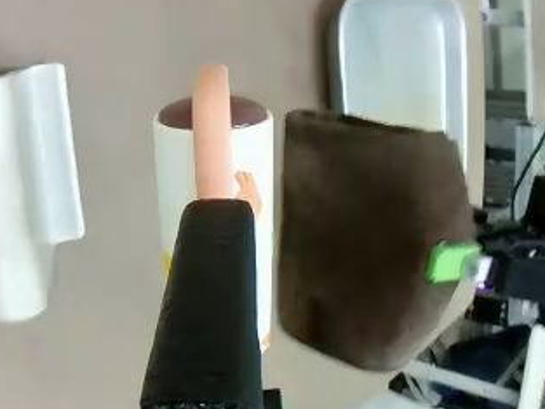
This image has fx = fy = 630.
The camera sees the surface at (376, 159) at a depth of 39.0 cm.
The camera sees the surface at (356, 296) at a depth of 41.9 cm.
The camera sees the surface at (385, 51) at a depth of 66.6 cm.
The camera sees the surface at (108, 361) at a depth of 42.3 cm.
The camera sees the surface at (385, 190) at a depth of 39.3 cm.
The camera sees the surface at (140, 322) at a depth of 44.2 cm.
